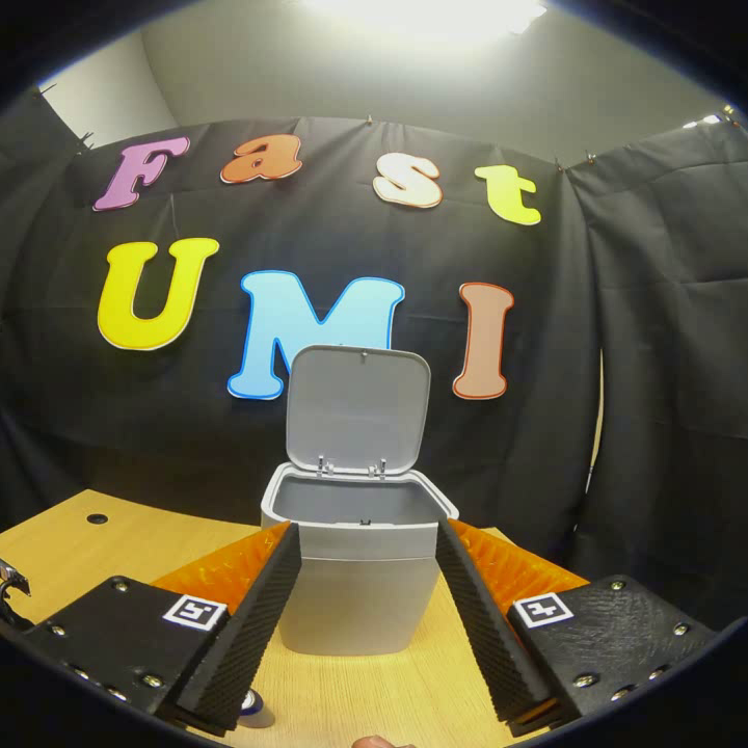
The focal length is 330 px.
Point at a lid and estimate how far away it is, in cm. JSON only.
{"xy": [357, 391], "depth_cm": 42.7}
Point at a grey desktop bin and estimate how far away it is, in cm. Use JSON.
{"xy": [367, 507], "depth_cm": 45.0}
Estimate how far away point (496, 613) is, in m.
0.068
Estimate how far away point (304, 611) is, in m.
0.259
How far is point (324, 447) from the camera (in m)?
0.433
